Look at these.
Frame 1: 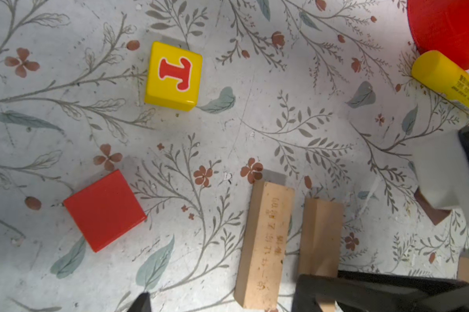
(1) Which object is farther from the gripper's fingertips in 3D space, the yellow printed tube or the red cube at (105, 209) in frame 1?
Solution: the yellow printed tube
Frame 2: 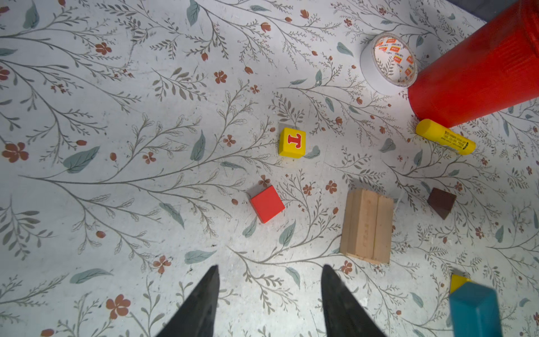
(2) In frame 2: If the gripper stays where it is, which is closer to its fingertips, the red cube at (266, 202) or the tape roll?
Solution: the red cube
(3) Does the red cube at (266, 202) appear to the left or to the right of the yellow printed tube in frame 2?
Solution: left
